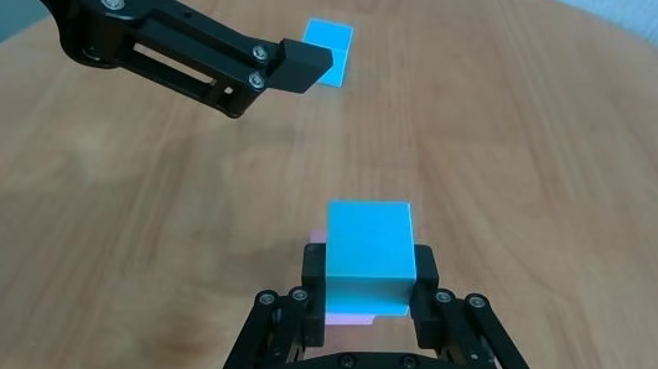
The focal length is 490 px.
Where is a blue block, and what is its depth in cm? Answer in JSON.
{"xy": [371, 258], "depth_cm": 15.7}
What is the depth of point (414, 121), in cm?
31.9
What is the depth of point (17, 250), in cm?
22.0
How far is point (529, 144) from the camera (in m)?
0.319
